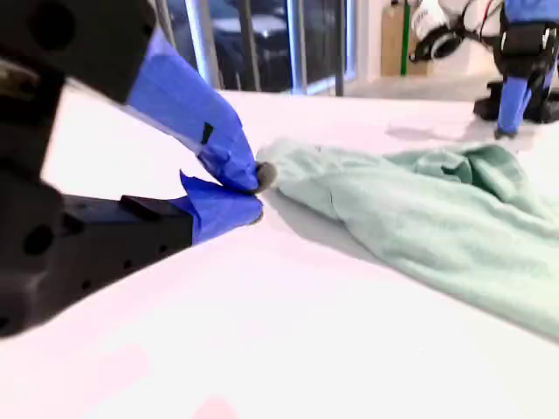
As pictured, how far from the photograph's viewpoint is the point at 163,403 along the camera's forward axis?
149mm

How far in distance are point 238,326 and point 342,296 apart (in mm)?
55

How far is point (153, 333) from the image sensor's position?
18.3 centimetres

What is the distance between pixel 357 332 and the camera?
0.565ft

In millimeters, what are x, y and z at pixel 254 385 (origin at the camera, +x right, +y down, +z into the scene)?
(-18, 80, 152)

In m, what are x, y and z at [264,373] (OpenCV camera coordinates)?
(-0.014, 0.078, 0.157)

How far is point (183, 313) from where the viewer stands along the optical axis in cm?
19.3

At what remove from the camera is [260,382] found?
15.3 centimetres

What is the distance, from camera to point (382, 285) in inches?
7.79

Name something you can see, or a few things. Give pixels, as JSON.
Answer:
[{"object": "shirt", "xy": [437, 210]}]

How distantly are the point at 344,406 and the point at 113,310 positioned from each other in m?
0.129

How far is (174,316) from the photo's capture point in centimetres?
19.2

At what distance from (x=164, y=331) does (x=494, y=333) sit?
0.150m

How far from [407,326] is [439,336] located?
1.4 cm

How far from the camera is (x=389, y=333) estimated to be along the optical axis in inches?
6.66
